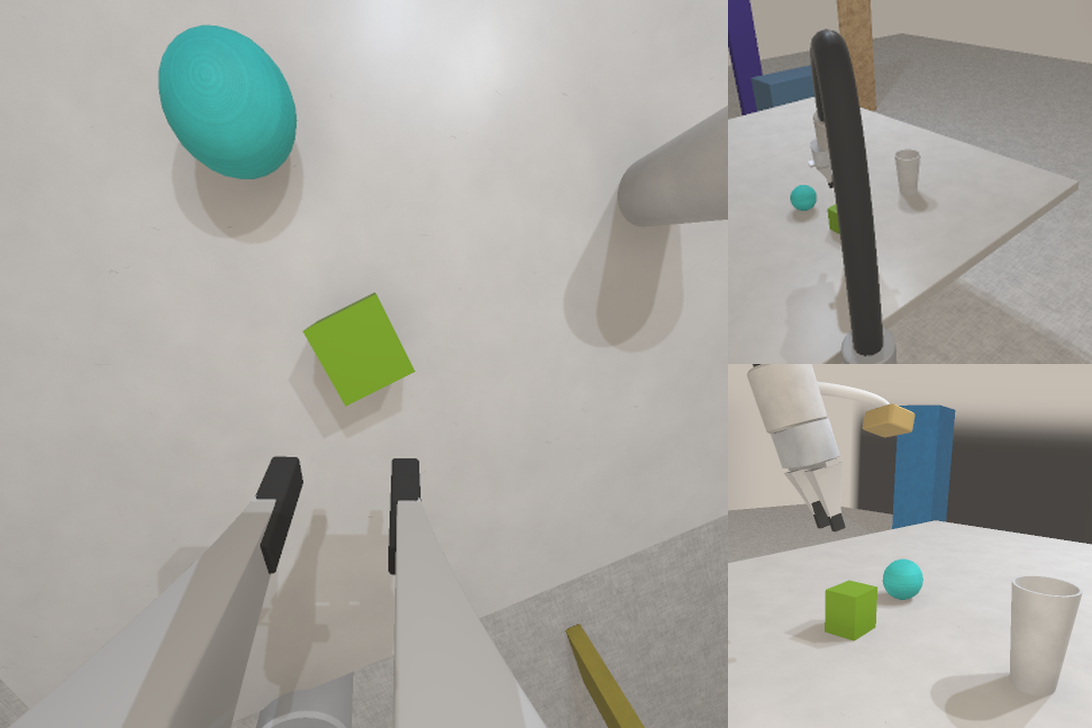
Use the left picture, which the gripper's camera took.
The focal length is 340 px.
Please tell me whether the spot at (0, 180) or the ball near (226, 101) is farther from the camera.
The spot at (0, 180) is farther.

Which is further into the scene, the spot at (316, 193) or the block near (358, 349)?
The spot at (316, 193), by depth.

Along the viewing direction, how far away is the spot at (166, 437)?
Around 279 millimetres.

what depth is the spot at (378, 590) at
Depth: 309 millimetres.

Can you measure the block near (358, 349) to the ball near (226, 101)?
134 millimetres or so.

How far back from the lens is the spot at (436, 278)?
Close to 248 millimetres.

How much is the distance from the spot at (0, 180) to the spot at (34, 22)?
About 92 millimetres.

